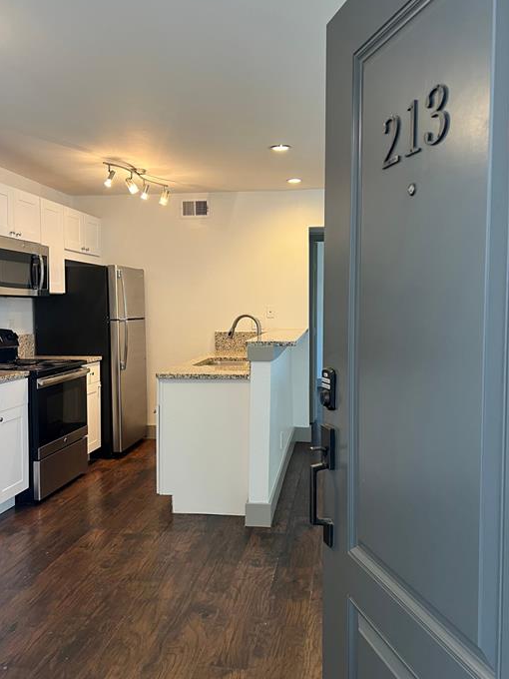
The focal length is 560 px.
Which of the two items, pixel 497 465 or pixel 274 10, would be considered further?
pixel 274 10

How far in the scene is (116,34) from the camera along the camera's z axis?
235 cm

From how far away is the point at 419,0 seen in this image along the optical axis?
2.91 feet

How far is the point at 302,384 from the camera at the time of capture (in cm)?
567

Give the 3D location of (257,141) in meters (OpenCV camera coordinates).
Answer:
(0.02, -1.36, 3.89)

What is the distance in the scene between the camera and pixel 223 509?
12.1 feet

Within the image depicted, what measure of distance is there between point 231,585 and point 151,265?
369cm

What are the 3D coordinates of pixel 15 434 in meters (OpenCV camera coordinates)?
(-1.57, 0.63, 3.70)

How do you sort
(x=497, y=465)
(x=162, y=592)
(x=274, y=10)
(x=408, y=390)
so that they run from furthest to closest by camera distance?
(x=162, y=592) → (x=274, y=10) → (x=408, y=390) → (x=497, y=465)

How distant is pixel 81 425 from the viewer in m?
4.50

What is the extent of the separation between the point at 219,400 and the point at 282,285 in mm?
2220

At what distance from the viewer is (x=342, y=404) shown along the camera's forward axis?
116 cm

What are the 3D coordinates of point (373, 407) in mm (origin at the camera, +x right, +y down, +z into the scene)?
(220, 126, 1038)

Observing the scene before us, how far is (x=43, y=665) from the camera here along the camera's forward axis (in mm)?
2118

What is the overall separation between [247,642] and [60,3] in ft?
8.47

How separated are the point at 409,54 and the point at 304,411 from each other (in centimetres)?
493

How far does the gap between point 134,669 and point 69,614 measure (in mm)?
523

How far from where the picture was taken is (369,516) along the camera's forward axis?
1.06m

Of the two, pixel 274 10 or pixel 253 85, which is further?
pixel 253 85

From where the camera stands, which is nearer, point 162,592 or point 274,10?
point 274,10

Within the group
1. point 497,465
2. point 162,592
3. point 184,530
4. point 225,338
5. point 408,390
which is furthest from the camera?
point 225,338

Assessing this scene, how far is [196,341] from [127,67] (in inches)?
131

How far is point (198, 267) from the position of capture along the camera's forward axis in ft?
18.7
